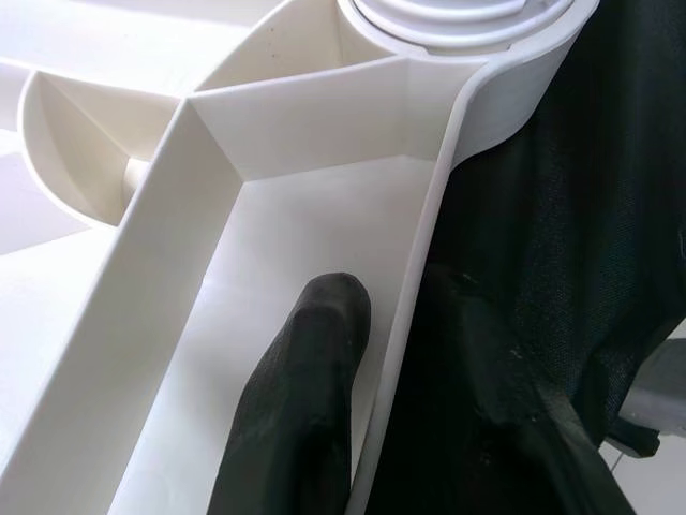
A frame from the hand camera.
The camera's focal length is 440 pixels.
1. Is the spot at pixel (542, 168) less than 50 mm away from where the picture was taken?
No
2. Range to the spot at pixel (49, 244)? [mm] Digits only.
131
3. How far does the spot at pixel (177, 101) lie from the point of view of this shot? [mm] Digits only.
119
4. What's the depth to the spot at pixel (358, 469)? [mm] Digits only.
66
